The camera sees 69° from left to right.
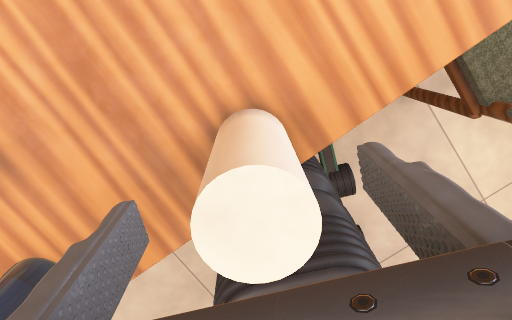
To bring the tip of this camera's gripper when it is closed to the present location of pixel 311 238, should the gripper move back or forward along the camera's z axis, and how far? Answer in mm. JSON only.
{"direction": "forward", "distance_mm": 74}

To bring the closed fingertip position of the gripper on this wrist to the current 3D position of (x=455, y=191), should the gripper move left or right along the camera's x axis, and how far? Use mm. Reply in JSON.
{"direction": "right", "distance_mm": 64}

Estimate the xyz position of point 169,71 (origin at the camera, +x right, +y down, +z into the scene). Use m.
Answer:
(-0.101, -0.103, 0.437)

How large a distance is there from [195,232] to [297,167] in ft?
0.29

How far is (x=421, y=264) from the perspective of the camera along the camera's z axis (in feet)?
0.23

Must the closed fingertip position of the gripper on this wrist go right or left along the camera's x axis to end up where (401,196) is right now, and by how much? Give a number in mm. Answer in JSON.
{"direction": "right", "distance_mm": 53}

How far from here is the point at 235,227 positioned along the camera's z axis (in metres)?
0.26

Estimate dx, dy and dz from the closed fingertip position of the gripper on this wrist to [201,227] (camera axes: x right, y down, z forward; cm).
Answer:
(-3.4, 2.9, 7.0)

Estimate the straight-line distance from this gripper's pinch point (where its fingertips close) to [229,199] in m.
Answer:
0.07

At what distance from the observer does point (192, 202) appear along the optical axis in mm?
487

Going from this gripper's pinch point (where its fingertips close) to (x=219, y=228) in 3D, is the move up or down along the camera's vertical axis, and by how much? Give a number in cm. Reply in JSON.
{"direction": "down", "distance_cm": 3.0}

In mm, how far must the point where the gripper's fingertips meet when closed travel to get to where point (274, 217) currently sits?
74

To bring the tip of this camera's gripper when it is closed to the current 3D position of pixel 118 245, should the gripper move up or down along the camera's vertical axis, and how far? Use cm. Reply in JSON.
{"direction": "down", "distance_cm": 1.9}

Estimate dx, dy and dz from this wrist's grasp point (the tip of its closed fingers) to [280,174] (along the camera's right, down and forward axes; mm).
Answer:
(19, -8, 60)

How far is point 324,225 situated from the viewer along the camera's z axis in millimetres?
641

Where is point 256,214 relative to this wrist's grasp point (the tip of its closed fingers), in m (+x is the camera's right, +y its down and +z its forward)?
(0.003, 0.020, 0.068)

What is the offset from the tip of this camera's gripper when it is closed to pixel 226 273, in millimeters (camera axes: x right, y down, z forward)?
(-18, 64, 81)

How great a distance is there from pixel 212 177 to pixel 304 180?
0.207ft

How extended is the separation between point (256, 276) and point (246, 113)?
8.16 inches

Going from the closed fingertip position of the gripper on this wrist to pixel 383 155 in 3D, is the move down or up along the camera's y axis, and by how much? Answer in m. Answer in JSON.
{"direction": "up", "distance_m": 0.019}
